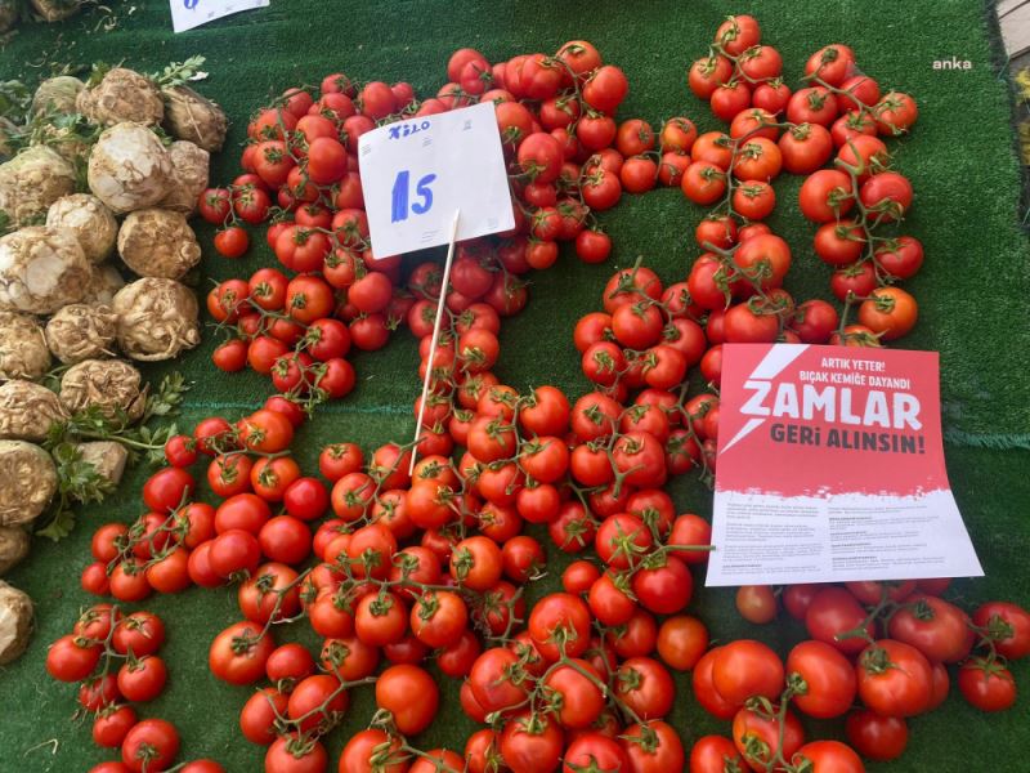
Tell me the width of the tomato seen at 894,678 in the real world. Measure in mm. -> Approximately 58 mm
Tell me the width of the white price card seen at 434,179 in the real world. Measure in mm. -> Approximately 142 mm
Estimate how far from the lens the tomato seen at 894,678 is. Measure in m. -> Approximately 0.557 m
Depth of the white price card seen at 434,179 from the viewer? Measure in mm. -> Approximately 790 mm
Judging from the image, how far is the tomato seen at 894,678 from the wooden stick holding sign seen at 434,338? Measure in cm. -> Approximately 46.4 cm
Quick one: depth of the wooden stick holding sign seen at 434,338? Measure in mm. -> Approximately 770 mm
